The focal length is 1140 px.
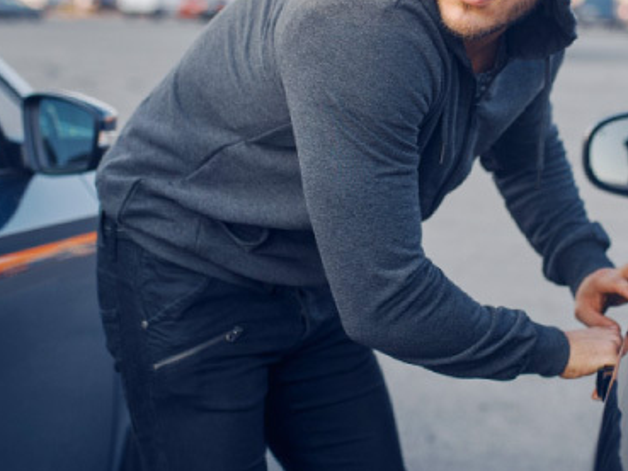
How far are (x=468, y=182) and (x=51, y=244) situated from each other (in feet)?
19.9

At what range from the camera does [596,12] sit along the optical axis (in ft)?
126

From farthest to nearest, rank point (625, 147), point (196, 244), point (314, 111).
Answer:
1. point (625, 147)
2. point (196, 244)
3. point (314, 111)

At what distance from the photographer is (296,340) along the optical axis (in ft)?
6.41

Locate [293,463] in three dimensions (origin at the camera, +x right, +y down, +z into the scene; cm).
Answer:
(-4, 41, 210)

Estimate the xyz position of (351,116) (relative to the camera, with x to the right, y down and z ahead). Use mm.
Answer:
(49, -155, 1486)

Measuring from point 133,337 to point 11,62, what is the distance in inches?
726

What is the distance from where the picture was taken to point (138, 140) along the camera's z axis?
78.0 inches

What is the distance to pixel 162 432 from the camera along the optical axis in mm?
1925

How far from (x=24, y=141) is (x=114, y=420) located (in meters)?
0.65

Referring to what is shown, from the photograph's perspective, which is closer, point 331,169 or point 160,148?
point 331,169

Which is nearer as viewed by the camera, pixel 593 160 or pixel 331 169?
pixel 331 169

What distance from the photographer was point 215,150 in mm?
1823

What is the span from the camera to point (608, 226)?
675cm

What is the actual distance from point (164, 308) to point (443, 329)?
20.8 inches

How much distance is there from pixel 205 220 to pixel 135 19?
46.9 m

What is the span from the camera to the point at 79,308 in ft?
8.16

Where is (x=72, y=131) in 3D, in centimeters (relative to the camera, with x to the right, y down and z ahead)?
(-52, -22, 251)

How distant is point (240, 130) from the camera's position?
1779 millimetres

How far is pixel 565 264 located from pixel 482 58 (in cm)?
53

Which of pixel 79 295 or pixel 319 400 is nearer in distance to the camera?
pixel 319 400

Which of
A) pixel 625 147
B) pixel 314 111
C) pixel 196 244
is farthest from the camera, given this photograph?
pixel 625 147

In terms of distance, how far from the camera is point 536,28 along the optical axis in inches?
70.5
